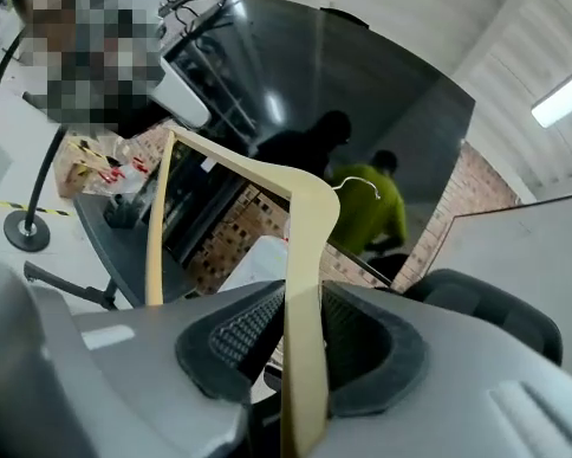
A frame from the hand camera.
The camera is separated from pixel (331, 96) by 38.3 centimetres.
Of pixel (402, 288) and pixel (348, 79), the one farther from the camera is pixel (402, 288).
The estimated depth of pixel (379, 210) from the camera is 37.7 centimetres.
From the viewpoint of this photo, pixel (431, 195) is 35.2 centimetres away.
Pixel (313, 50) is at a depth of 36.9 centimetres.
The estimated depth of pixel (461, 212) from the camera is 94.3 centimetres.
